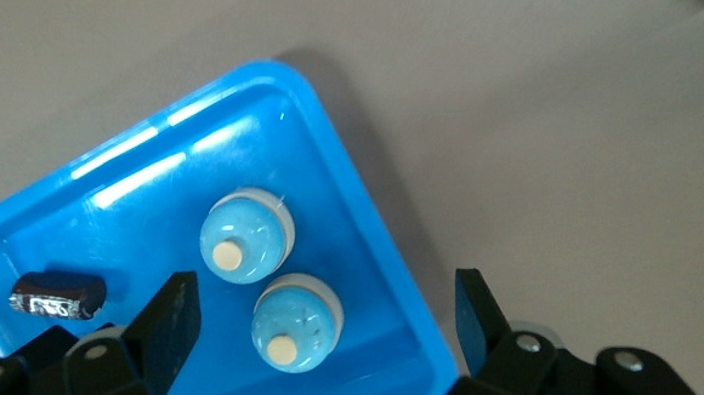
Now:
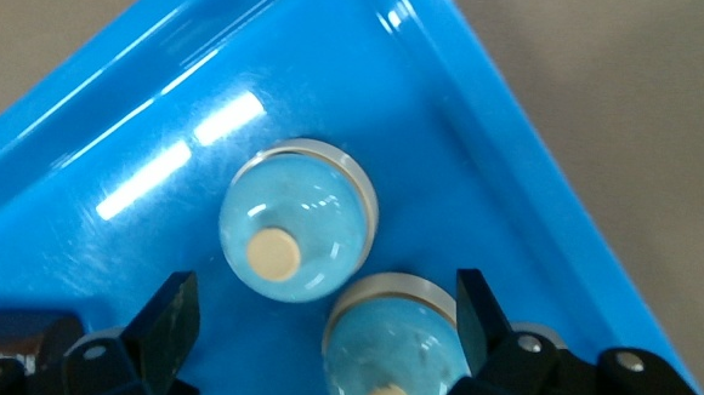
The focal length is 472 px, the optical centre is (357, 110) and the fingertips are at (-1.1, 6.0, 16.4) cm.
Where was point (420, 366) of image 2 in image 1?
[303, 327]
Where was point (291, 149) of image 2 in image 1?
[246, 195]
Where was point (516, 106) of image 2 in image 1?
[363, 192]
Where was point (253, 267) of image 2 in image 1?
[215, 261]
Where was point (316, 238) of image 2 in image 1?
[254, 249]
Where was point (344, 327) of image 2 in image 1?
[266, 301]
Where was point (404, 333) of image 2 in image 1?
[299, 309]
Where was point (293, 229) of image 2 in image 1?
[241, 243]
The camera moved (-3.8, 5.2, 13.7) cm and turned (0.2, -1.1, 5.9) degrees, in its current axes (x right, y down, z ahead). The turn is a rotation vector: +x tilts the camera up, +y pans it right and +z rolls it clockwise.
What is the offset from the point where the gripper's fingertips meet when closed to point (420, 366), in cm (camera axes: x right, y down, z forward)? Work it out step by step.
In image 1: (303, 327)
Lens distortion: small
Corrected for the turn = (303, 327) rotated by (-0.2, 1.1, -5.9) degrees = (335, 333)
Parallax in x = 335 - 420 = -85 px
Pixels from centre = 335 - 357 = -22 px
Depth = (focal length × move right - pixels from centre × move ahead) / parallax = (472 × (-3.8) - (-22) × 13.7) / (-85) = (-1793.6 - (-301.4)) / (-85) = -1492.2 / (-85) = 17.6 cm
Right of the camera = (x - centre x) × depth / focal length = (420 - 357) × 17.6 / 472 = 2.3 cm
Down from the camera = (y - centre y) × depth / focal length = (366 - 110) × 17.6 / 472 = 9.5 cm
From the fingertips = (right, down, depth) - fingertips = (2.3, 9.5, 17.6) - (-1.1, 6.0, 16.4) = (3.4, 3.5, 1.2) cm
Between the fingers? no
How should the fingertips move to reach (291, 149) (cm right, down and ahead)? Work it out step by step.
In image 1: (246, 195)
Lens distortion: small
Corrected for the turn = (246, 195) rotated by (-0.2, 1.1, -5.9) degrees = (265, 207)
Parallax in y = 207 - 149 = 58 px
Pixels from centre = 207 - 110 = 97 px
Depth = (focal length × move down - pixels from centre × move ahead) / parallax = (472 × 5.2 - 97 × 13.7) / 58 = (2454.4 - 1328.9) / 58 = 1125.5 / 58 = 19.4 cm
Right of the camera = (x - centre x) × depth / focal length = (291 - 357) × 19.4 / 472 = -2.7 cm
Down from the camera = (y - centre y) × depth / focal length = (149 - 110) × 19.4 / 472 = 1.6 cm
From the fingertips = (right, down, depth) - fingertips = (-2.7, 1.6, 19.4) - (-1.1, 6.0, 16.4) = (-1.6, -4.4, 3.0) cm
Between the fingers? no
